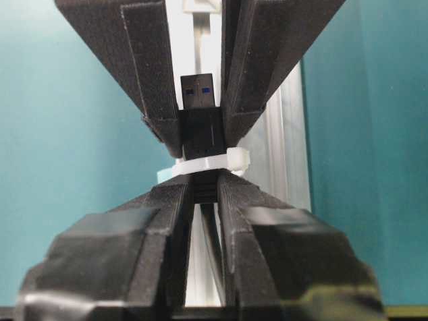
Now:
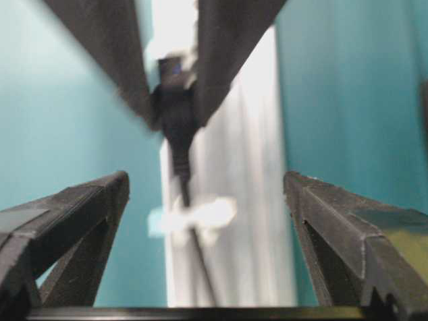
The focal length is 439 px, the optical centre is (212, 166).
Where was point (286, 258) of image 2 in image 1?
[305, 194]
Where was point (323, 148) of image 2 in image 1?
[347, 81]
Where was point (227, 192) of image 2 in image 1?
hidden
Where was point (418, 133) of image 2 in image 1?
out of view
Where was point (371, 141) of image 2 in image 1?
[399, 75]
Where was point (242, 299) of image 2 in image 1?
hidden
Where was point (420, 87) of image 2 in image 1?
out of view
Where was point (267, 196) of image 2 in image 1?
[286, 126]
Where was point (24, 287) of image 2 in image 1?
on the gripper
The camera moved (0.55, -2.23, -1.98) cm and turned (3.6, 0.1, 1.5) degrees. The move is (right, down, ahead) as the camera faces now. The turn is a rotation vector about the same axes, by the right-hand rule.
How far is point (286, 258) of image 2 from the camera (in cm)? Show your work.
Same point in image 1: (305, 194)
Lens distortion: small
Corrected for the turn = (305, 194) rotated by (-3.6, -0.1, -1.5) degrees = (306, 219)
Shift in y = 219 - 258 = -39 px
Pixels from centre = 219 - 166 = 53 px
Depth = (focal length * move down - pixels from centre * move ahead) / shift = (439 * (-2.23) - 53 * (-1.98)) / (-39) = (-978.97 - (-104.94)) / (-39) = -874.03 / (-39) = 22.4 cm
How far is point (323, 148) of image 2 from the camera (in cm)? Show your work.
Same point in image 1: (347, 81)
Lens distortion: small
Corrected for the turn = (347, 81) rotated by (-3.6, -0.1, -1.5) degrees = (343, 106)
Shift in y = 106 - 148 = -42 px
Pixels from centre = 106 - 166 = -60 px
Depth = (focal length * move down - pixels from centre * move ahead) / shift = (439 * (-2.23) - (-60) * (-1.98)) / (-42) = (-978.97 - 118.8) / (-42) = -1097.77 / (-42) = 26.1 cm
